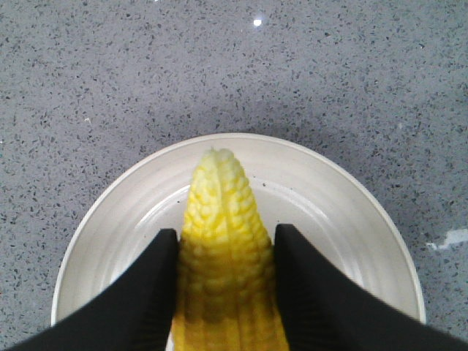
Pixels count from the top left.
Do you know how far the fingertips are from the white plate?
roughly 4.2 inches
